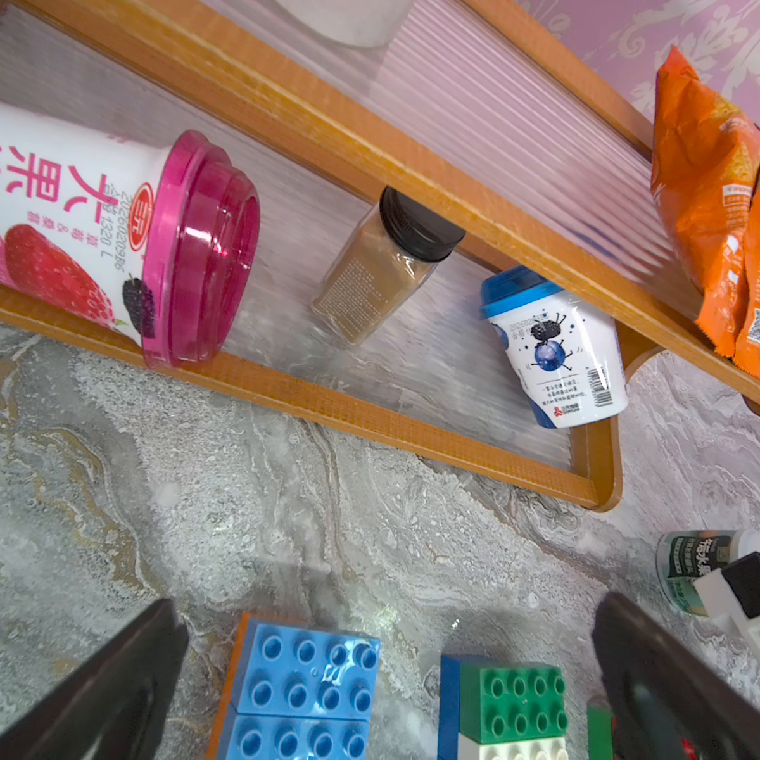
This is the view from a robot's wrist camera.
**Question:** What is the two-direction offset between the gripper axis and the blue slab at (452, 660)? Reply in plain English.
**Answer:** Needs 3.7 centimeters to the right and 17.5 centimeters down to point at the blue slab at (452, 660).

**Question:** What advance is still needed to bring the fingertips level with the blue block at (308, 674)? Tell me briefly.
**Answer:** 5.3 centimeters forward.

**Question:** Would you need to slide right to line up with the blue block at (308, 674)? Reply YES or NO.
**Answer:** NO

**Question:** Left/right offset of the pink-lidded cup with respect to the end effector? Tell me briefly.
**Answer:** 10.2 centimeters to the left or so.

**Question:** Along the approach direction, how far must the gripper still advance to reach the blue slab at (452, 660)? Tell me briefly.
**Answer:** Still 9.5 centimeters.

**Question:** What forward advance puts the fingertips level with the pink-lidded cup? Tell me briefly.
**Answer:** Close to 10.3 centimeters.

